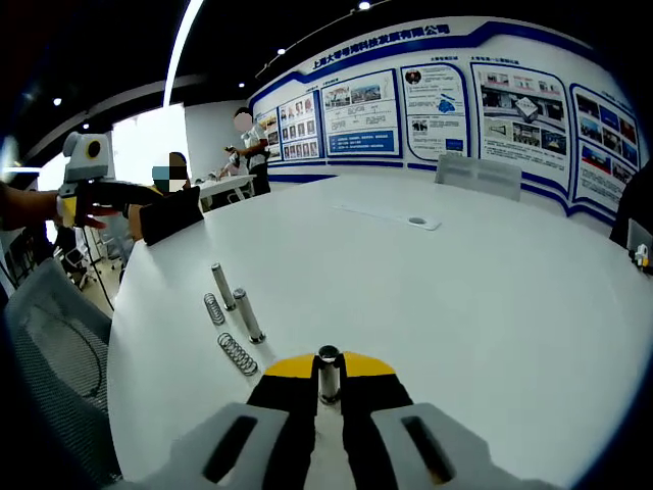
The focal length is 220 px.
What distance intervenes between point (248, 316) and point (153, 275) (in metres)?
0.31

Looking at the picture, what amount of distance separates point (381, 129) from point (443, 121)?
2.441 ft

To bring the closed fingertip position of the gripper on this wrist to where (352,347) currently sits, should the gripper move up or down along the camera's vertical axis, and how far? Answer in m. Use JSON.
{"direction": "down", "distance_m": 0.022}

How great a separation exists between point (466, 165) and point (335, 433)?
1058 millimetres

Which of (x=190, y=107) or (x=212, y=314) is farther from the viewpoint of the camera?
(x=190, y=107)

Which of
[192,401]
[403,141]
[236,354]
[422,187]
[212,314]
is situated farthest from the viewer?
[403,141]

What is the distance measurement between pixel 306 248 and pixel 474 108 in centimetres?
207.1

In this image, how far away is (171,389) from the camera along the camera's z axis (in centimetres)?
12.5

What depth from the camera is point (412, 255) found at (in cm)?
31.2

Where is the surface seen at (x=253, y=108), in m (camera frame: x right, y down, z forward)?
(-1.684, -3.167, 3.746)

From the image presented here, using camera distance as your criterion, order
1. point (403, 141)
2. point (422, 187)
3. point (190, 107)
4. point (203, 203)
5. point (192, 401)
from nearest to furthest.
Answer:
1. point (192, 401)
2. point (422, 187)
3. point (403, 141)
4. point (203, 203)
5. point (190, 107)

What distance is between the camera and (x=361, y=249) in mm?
344

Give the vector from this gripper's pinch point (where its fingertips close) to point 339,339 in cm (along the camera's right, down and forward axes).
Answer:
(0.4, 1.7, 6.1)

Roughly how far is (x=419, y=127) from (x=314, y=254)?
2.13m

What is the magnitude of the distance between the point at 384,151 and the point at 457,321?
7.922 ft

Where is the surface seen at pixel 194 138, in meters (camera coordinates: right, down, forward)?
(-2.844, -2.399, 3.381)

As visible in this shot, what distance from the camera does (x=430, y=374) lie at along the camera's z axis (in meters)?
0.14

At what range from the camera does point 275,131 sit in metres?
3.48

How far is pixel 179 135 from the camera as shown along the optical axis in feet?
10.24

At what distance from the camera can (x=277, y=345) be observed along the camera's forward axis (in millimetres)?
183

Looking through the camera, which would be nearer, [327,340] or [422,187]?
[327,340]

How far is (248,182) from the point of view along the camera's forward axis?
2.28 m

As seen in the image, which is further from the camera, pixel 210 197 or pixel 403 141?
pixel 210 197

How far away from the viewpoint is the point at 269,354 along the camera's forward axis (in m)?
0.17

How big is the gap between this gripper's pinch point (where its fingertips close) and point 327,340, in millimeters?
64

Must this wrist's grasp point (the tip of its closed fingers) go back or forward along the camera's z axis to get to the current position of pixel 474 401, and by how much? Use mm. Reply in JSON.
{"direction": "back", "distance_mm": 20}

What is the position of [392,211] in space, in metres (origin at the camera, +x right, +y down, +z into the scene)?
(0.154, -0.102, 0.514)
